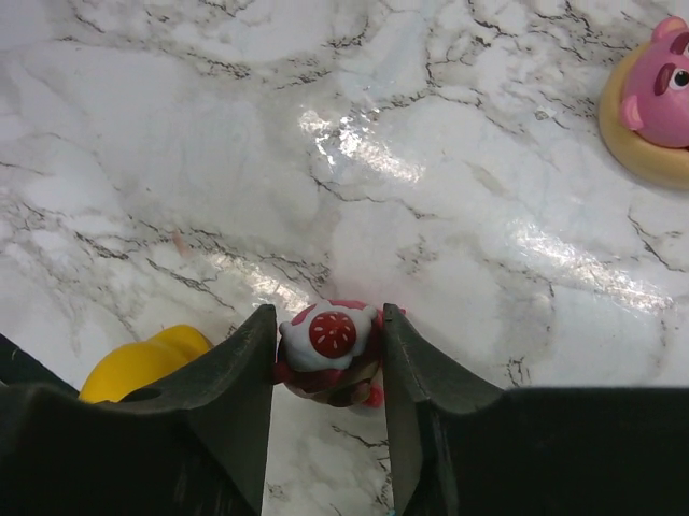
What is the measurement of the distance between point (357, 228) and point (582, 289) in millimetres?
92

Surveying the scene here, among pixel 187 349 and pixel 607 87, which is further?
pixel 187 349

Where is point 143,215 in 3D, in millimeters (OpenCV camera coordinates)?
(-94, -21, 195)

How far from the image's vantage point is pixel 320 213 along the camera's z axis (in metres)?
0.180

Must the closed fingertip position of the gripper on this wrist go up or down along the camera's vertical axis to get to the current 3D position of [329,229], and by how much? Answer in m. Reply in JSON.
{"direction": "up", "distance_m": 0.033}

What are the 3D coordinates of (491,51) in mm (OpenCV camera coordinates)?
(57, -83, 165)

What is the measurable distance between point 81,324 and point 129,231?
53mm

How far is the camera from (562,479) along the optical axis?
0.031 meters

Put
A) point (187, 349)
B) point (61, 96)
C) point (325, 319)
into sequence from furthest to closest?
point (61, 96), point (187, 349), point (325, 319)

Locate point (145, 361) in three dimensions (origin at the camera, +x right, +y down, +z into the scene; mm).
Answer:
(-73, 37, 152)

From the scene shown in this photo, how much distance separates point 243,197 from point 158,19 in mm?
91

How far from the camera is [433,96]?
170mm

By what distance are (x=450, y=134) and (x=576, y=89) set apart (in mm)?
50

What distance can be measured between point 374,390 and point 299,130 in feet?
0.364

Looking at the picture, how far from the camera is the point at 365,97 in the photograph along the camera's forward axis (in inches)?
6.88

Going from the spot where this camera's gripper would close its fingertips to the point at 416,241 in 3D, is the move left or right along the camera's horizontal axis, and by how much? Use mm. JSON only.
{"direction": "right", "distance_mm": 34}

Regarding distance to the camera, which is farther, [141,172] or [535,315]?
[141,172]

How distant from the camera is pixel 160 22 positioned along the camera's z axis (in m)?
0.189

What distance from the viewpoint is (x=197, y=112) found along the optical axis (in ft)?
0.617

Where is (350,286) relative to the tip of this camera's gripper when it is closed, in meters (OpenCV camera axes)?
(0.007, -0.009, 0.030)

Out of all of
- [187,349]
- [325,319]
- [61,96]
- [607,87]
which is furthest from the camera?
[61,96]

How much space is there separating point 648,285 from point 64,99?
0.268m

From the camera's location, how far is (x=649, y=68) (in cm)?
13.1

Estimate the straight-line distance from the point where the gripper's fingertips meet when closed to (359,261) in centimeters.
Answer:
3.6

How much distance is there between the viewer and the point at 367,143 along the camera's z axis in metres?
0.175

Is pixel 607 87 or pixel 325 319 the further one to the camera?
pixel 607 87

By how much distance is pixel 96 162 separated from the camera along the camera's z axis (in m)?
0.198
